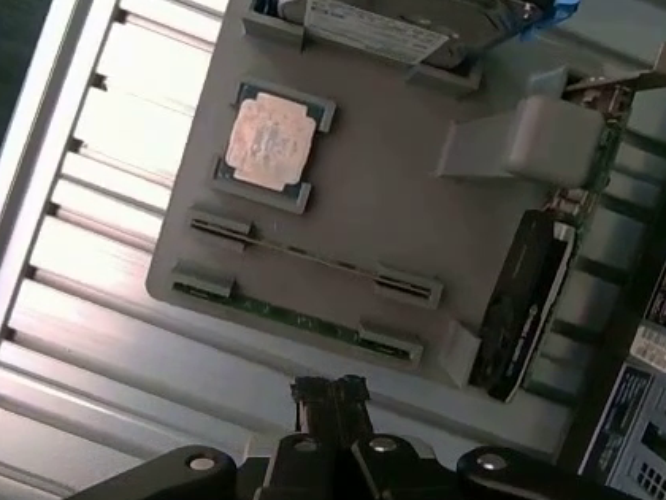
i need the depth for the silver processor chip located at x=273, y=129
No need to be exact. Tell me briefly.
The depth is 34 cm.
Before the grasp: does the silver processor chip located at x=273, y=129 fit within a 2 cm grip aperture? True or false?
False.
